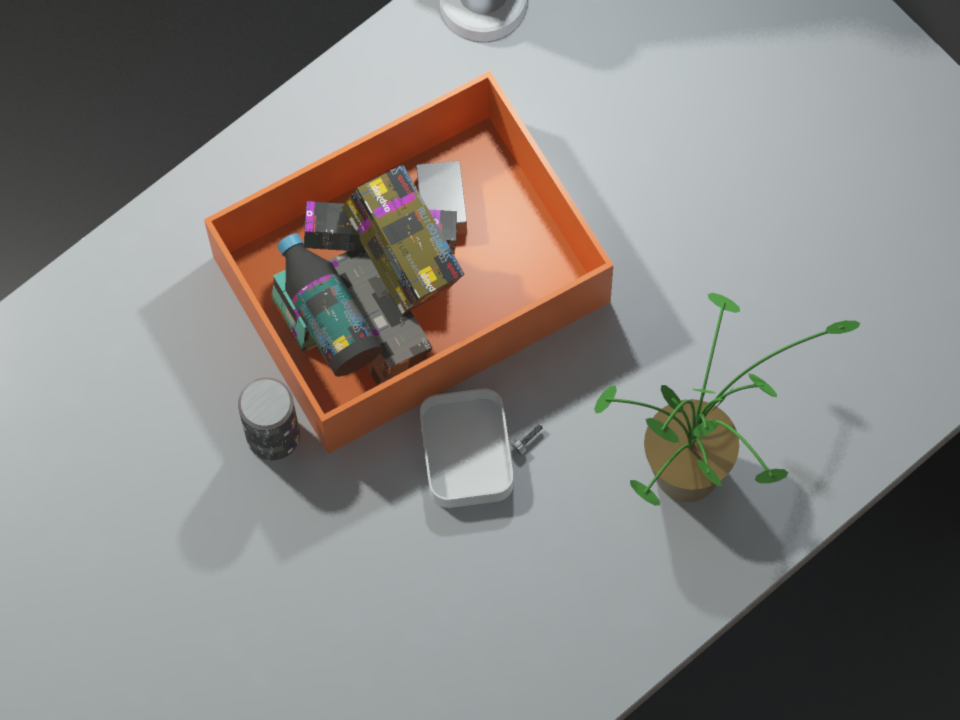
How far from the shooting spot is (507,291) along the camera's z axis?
12.090 ft

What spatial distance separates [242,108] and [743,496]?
150.6 cm

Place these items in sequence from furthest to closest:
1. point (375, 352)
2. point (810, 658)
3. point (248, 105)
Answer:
1. point (248, 105)
2. point (810, 658)
3. point (375, 352)

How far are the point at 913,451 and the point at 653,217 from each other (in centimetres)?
43.9

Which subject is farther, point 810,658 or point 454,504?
point 810,658

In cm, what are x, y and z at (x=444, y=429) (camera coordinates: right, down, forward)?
(-4.3, 8.5, 362.2)

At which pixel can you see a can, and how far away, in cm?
(269, 418), 350.4 cm

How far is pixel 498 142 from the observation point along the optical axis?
3757mm

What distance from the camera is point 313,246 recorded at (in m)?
3.60

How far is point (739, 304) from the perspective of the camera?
144.83 inches

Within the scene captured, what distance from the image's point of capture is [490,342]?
357.6 cm

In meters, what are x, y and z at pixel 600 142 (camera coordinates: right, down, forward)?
(0.153, -0.276, 3.758)

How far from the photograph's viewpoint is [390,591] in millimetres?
3554

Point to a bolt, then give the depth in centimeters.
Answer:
(525, 440), 360.6 centimeters

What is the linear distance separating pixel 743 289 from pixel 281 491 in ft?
2.05

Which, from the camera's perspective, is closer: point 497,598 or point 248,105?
point 497,598

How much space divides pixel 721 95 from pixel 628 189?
0.18 meters

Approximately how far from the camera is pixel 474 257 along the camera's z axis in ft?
12.14

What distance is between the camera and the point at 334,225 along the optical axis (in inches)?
141.05
